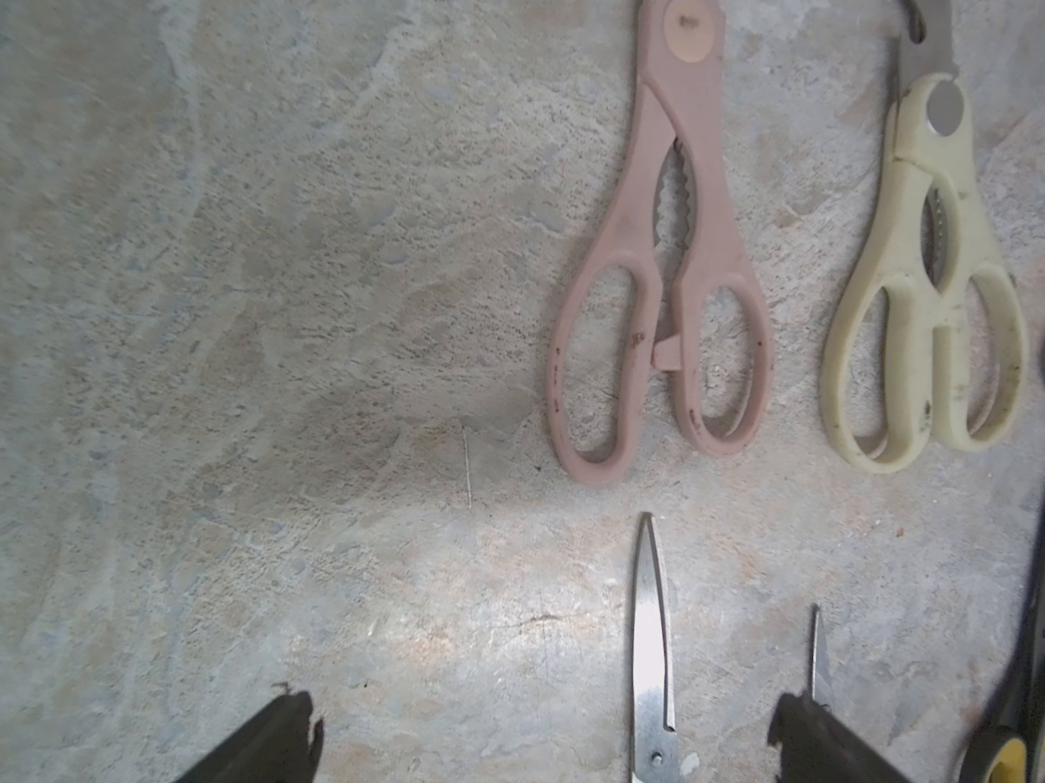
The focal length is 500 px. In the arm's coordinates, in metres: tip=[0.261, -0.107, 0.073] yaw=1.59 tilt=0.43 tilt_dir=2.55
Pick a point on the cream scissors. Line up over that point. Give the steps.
Cream scissors: at (928, 154)
Where the gripper would land: (497, 579)
Gap right in the image ≈ 0.136 m
Gap up in the image ≈ 0.124 m
Image right, in the arm's axes = (cos(yaw), sin(yaw)) = (cos(1.59), sin(1.59)) = (-0.019, 1.000)
Image up, in the arm's axes = (-sin(yaw), cos(yaw)) = (-1.000, -0.019)
Move = gap right × image right + gap up × image up = 0.136 × (-0.019, 1.000) + 0.124 × (-1.000, -0.019) = (-0.127, 0.134) m
Goal = tip + move = (0.261, -0.107) + (-0.127, 0.134) = (0.134, 0.027) m
Distance to move = √((-0.127)² + 0.134²) = 0.185 m
Lined up to begin with (within 0.02 m)? 0.185 ≥ 0.02, so no
